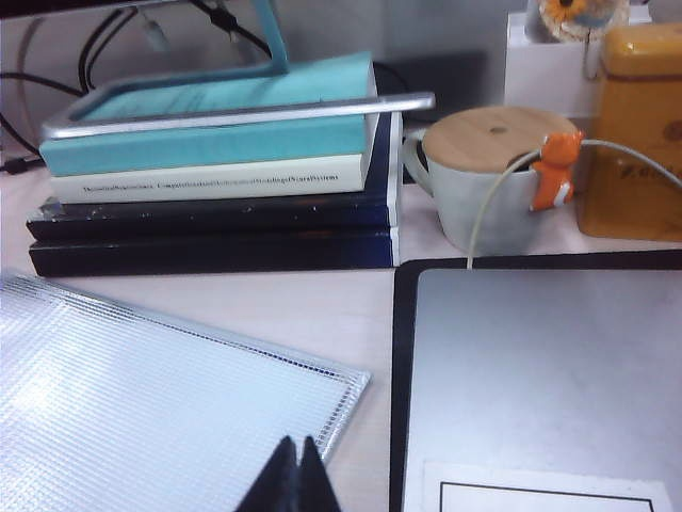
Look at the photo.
Query: Relative to the laptop at (533, 372), how far back does pixel (347, 92) sit?
Result: Pixel (347, 92) is farther by 15.9 cm.
Query: Of pixel (146, 284) and pixel (32, 59), which has the smaller depth?
Result: Looks like pixel (146, 284).
Query: How far are the laptop at (533, 372) and pixel (665, 372) from each other?
Result: About 5.8 cm, straight-line.
Query: depth check: pixel (666, 56) vs pixel (19, 480), which is farther
Result: Pixel (666, 56), by depth.
Query: Along the viewing direction, how far away is pixel (230, 434)?
Result: Around 25.2 cm.
Query: What's the distance from my viewpoint to pixel (665, 372)?
Result: It's about 22.2 cm away.
